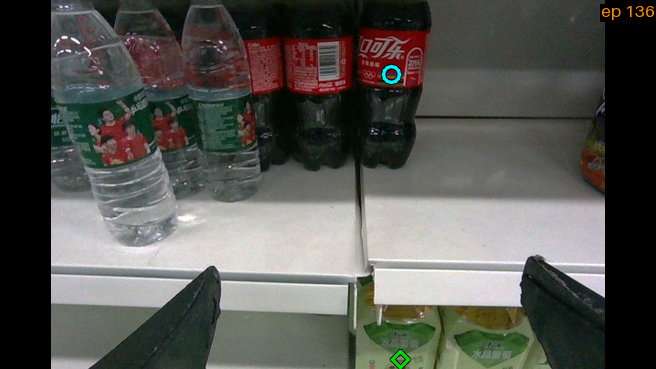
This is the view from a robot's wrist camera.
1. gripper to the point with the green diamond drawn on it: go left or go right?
Right
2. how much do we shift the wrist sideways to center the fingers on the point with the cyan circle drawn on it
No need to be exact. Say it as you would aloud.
Right by five centimetres
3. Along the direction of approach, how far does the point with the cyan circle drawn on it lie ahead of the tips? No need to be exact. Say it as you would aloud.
Thirty-three centimetres
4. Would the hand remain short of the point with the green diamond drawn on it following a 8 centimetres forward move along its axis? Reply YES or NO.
YES
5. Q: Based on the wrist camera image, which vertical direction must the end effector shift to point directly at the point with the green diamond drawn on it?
Down
